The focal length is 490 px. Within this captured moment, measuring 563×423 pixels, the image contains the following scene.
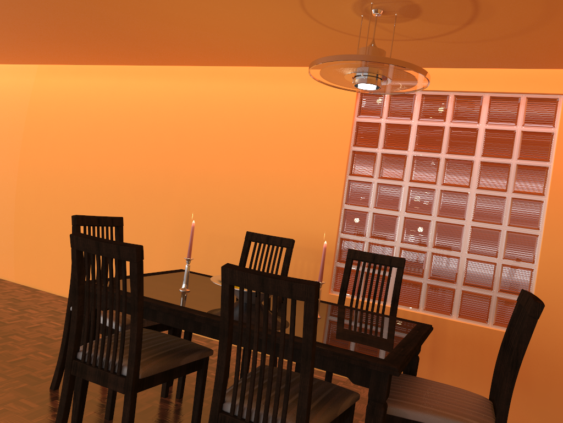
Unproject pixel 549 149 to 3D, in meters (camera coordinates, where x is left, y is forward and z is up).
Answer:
(-1.37, 2.50, 0.32)

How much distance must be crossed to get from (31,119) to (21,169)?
16.9 inches

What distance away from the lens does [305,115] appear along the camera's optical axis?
10.0 feet

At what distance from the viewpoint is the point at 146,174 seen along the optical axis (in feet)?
11.7

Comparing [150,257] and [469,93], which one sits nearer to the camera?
[469,93]

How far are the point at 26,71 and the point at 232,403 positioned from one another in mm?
3844

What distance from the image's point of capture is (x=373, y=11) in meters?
1.75

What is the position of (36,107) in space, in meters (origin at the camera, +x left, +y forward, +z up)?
(2.05, 4.08, 0.87)

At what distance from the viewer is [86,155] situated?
382 cm

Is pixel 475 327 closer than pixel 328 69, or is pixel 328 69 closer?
pixel 328 69

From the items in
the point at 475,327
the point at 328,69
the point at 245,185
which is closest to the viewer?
the point at 328,69

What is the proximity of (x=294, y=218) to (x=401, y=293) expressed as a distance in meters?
0.79

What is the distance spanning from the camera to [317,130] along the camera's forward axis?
9.89 ft

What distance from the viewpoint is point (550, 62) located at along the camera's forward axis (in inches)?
80.3

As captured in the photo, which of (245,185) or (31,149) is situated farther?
(31,149)

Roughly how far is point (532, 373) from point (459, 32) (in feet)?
5.69

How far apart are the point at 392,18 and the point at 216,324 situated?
1265 millimetres

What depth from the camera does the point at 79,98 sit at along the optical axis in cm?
387

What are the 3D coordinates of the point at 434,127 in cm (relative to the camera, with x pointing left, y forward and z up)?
(-86, 274, 47)

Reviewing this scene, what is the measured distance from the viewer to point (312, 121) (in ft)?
9.95

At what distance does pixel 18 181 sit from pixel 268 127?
237cm

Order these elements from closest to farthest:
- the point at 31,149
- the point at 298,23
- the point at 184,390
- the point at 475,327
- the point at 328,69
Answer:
the point at 328,69
the point at 298,23
the point at 184,390
the point at 475,327
the point at 31,149

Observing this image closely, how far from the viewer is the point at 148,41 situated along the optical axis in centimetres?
253
